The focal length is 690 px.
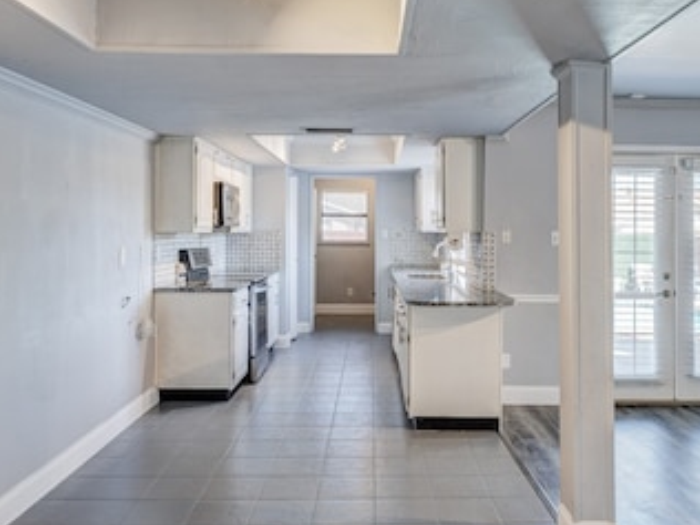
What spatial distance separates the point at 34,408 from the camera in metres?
3.78

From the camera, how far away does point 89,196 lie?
14.5 ft

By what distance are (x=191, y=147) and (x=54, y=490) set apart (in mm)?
2788

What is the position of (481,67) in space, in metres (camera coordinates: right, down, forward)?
(0.62, -0.91, 3.13)

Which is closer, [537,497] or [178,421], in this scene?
[537,497]

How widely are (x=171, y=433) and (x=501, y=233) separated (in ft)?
9.58

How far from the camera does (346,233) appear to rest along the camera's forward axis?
11.5 metres

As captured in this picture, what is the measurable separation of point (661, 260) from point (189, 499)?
12.8 ft

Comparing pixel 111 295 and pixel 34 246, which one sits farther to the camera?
pixel 111 295

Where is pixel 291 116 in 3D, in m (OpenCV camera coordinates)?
(-0.38, -0.97, 4.55)

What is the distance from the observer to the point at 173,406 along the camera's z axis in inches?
225

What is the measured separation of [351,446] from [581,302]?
2.10 metres

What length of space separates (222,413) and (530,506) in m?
2.65

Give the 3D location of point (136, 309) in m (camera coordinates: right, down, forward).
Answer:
(-1.59, 0.33, 5.33)

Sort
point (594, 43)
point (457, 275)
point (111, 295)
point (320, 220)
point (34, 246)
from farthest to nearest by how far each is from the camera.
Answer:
point (320, 220), point (457, 275), point (111, 295), point (34, 246), point (594, 43)

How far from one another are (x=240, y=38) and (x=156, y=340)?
3.42 m

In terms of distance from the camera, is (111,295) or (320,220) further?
(320,220)

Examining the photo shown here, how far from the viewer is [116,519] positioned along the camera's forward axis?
355cm

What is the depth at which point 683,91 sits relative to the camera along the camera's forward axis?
16.4ft

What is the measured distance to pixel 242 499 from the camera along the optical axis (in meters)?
3.73

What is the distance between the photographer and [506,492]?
3794mm

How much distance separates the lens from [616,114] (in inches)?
212

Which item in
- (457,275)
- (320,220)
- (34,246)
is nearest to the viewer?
(34,246)
